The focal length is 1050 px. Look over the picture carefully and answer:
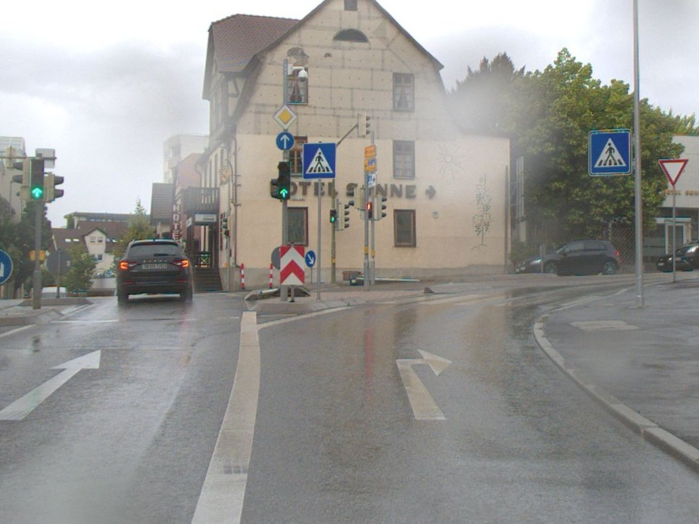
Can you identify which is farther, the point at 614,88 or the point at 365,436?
the point at 614,88

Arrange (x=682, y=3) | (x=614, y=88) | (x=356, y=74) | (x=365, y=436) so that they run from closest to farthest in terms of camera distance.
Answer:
(x=682, y=3) < (x=365, y=436) < (x=356, y=74) < (x=614, y=88)

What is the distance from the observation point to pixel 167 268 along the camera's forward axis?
24805 millimetres

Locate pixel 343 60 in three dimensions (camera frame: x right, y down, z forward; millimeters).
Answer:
(-274, -8777, 47486)

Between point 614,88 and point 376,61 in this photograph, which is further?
point 614,88

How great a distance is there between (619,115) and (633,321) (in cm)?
3637

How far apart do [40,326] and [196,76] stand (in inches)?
289

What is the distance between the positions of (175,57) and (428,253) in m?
26.6

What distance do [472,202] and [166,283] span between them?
86.1 feet

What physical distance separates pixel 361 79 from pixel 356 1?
11.4ft

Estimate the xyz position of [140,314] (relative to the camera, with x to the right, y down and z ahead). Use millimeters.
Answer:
(-4148, 986, 21121)

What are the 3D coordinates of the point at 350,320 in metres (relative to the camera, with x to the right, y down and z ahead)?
(0.02, 1.15, 21.59)

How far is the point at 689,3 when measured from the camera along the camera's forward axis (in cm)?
1874

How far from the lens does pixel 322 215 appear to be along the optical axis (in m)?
47.1

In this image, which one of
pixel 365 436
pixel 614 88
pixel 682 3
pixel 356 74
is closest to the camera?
pixel 682 3

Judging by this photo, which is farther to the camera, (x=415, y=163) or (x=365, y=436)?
(x=415, y=163)

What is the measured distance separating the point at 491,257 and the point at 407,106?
933 centimetres

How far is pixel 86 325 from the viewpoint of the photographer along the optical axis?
1853cm

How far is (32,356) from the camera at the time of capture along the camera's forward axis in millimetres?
18336

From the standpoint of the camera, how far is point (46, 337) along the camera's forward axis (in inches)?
726

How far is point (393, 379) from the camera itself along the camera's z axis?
21229 millimetres

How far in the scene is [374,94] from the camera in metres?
47.9

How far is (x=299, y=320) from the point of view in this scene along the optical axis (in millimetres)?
17986
